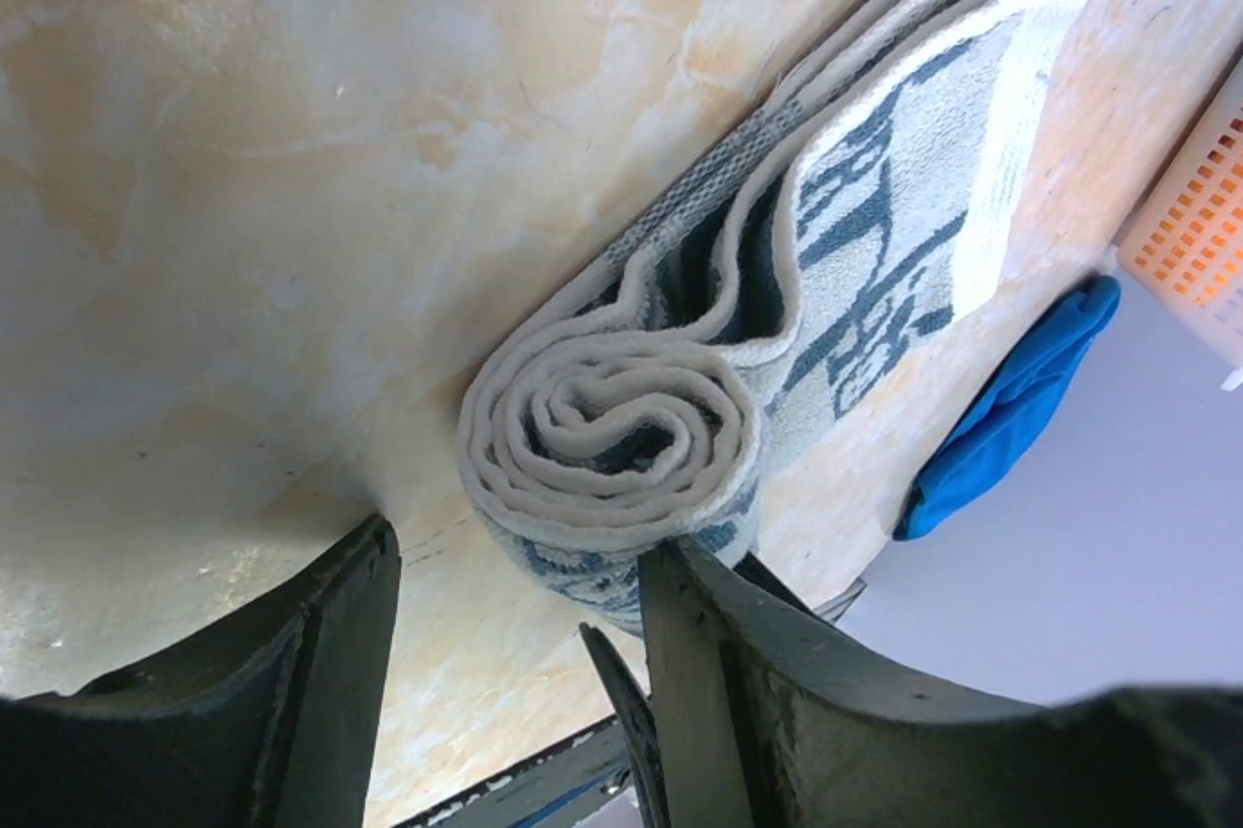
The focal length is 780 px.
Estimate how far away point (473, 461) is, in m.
0.133
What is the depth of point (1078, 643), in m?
0.684
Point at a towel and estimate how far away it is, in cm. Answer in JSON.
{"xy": [1006, 418], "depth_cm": 55.3}
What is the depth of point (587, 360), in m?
0.134
